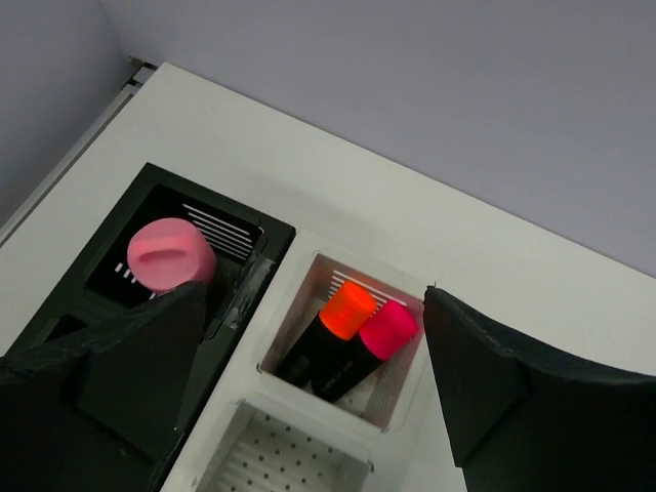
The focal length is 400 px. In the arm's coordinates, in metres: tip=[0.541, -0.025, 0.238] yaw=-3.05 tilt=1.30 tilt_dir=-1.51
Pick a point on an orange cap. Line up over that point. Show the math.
Orange cap: at (352, 304)
Spot straight below the gripper: (299, 354)
Error right in the image ≈ 0.030 m
Error up in the image ≈ 0.024 m
Image right, in the arm's axes = (cos(yaw), sin(yaw)) = (cos(-3.05), sin(-3.05)) = (-0.996, -0.091)
Image up, in the arm's axes = (-sin(yaw), cos(yaw)) = (0.091, -0.996)
Move = error right × image right + error up × image up = 0.030 × (-0.996, -0.091) + 0.024 × (0.091, -0.996) = (-0.028, -0.027) m
Goal = tip + move = (0.541, -0.025) + (-0.028, -0.027) = (0.513, -0.052) m
Distance to move = √((-0.028)² + (-0.027)²) = 0.039 m
Lined up before the move (within 0.02 m)? 0.039 ≥ 0.02, so no
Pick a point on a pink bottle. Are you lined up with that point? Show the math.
Pink bottle: at (169, 253)
Spot straight below the gripper: (299, 354)
Error right in the image ≈ -0.072 m
Error up in the image ≈ 0.038 m
Image right, in the arm's axes = (cos(yaw), sin(yaw)) = (cos(-3.05), sin(-3.05)) = (-0.996, -0.091)
Image up, in the arm's axes = (-sin(yaw), cos(yaw)) = (0.091, -0.996)
Move = error right × image right + error up × image up = -0.072 × (-0.996, -0.091) + 0.038 × (0.091, -0.996) = (0.075, -0.031) m
Goal = tip + move = (0.541, -0.025) + (0.075, -0.031) = (0.616, -0.056) m
Distance to move = √(0.075² + (-0.031)²) = 0.081 m
Lined up (within 0.02 m)? 0.081 ≥ 0.02, so no
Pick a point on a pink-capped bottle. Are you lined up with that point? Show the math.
Pink-capped bottle: at (393, 327)
Spot straight below the gripper: (299, 354)
Error right in the image ≈ 0.054 m
Error up in the image ≈ 0.010 m
Image right, in the arm's axes = (cos(yaw), sin(yaw)) = (cos(-3.05), sin(-3.05)) = (-0.996, -0.091)
Image up, in the arm's axes = (-sin(yaw), cos(yaw)) = (0.091, -0.996)
Move = error right × image right + error up × image up = 0.054 × (-0.996, -0.091) + 0.010 × (0.091, -0.996) = (-0.053, -0.015) m
Goal = tip + move = (0.541, -0.025) + (-0.053, -0.015) = (0.488, -0.040) m
Distance to move = √((-0.053)² + (-0.015)²) = 0.055 m
Lined up (within 0.02 m)? 0.055 ≥ 0.02, so no
